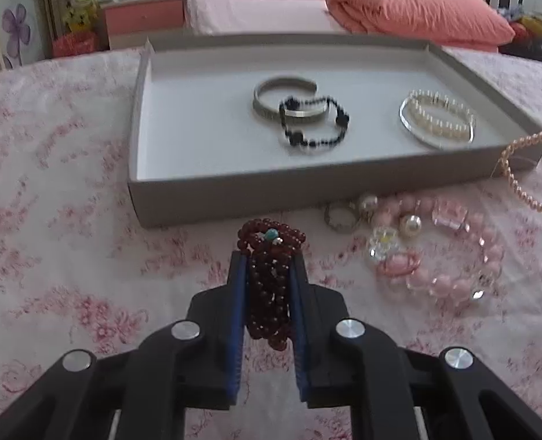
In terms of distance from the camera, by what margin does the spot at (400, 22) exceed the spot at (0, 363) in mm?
906 millimetres
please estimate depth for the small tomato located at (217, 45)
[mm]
Not in frame
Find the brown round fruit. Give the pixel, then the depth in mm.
Not in the image
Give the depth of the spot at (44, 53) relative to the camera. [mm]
1583 millimetres
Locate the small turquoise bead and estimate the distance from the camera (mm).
(272, 235), 122 millimetres
